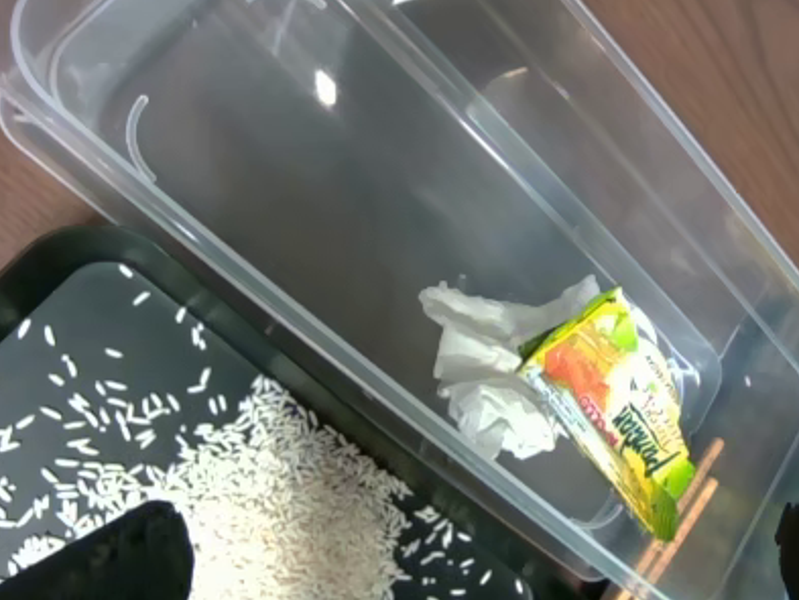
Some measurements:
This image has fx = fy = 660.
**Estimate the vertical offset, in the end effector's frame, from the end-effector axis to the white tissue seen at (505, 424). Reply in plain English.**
The gripper's vertical error to the white tissue seen at (505, 424), expressed in its own frame, is 89 mm down.

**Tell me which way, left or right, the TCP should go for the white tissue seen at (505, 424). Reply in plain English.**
With respect to the fingers, the white tissue is located on the right.

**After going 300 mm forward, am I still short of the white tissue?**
no

